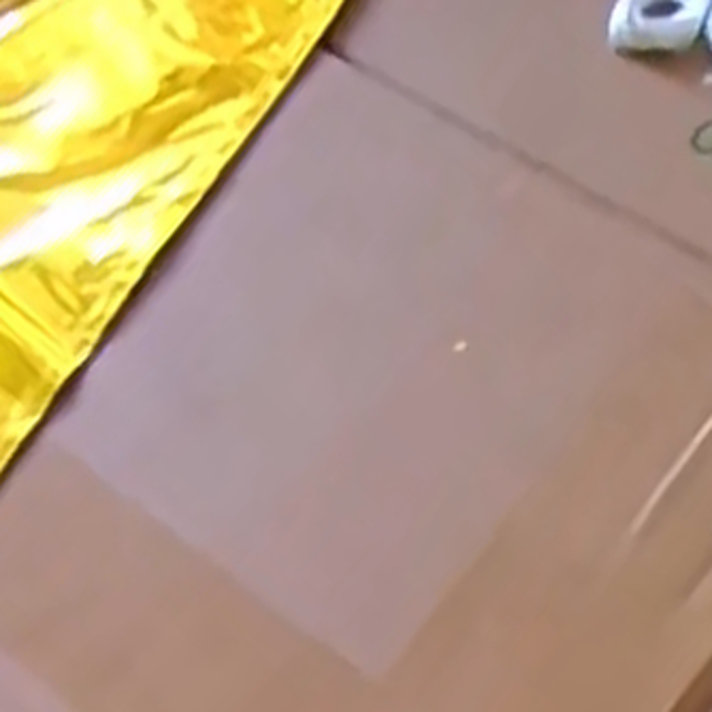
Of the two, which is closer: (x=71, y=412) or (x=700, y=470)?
(x=700, y=470)

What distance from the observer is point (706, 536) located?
0.35 meters

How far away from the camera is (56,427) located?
39.7 centimetres

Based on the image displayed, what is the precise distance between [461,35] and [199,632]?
185mm

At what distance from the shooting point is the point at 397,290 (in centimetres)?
39.9

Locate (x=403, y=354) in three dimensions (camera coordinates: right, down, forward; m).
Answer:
(0.012, 0.000, 0.390)

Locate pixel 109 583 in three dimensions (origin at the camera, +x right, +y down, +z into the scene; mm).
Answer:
(-54, 50, 369)

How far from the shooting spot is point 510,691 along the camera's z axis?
0.34 meters

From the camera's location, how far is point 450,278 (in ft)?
1.31

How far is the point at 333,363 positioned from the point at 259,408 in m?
0.02

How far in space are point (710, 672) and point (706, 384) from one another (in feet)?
0.23

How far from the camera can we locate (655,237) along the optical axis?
40.0 cm

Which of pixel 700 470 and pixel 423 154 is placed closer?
pixel 700 470

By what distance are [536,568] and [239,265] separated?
11.2cm

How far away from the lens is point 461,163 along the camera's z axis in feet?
1.38

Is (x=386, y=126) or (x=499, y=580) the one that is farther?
(x=386, y=126)

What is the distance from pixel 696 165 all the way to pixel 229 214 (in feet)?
0.40

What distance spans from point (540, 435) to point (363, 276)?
6.2cm

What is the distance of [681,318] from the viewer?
0.39 m

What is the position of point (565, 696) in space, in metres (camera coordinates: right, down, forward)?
(0.044, 0.071, 0.342)

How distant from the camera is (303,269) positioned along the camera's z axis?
406 mm
